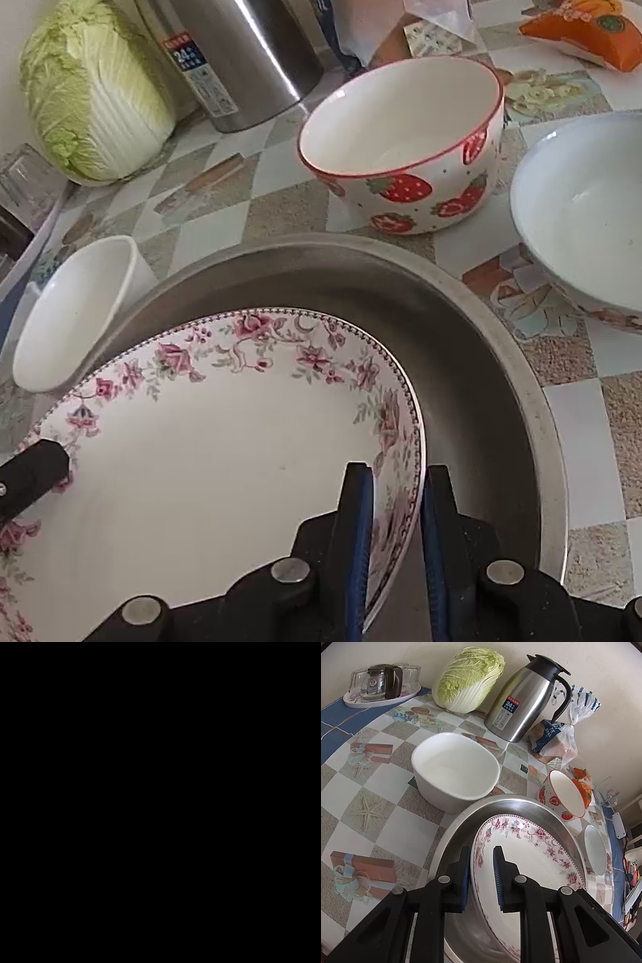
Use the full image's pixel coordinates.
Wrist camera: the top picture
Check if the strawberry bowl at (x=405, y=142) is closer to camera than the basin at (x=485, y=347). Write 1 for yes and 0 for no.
0

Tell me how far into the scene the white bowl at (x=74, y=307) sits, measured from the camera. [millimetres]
about 323mm

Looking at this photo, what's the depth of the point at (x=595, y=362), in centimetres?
about 18.0cm

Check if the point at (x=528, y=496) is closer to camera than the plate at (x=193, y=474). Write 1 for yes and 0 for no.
1

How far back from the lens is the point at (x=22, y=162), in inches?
about 21.5in

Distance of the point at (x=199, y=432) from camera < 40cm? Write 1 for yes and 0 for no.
1

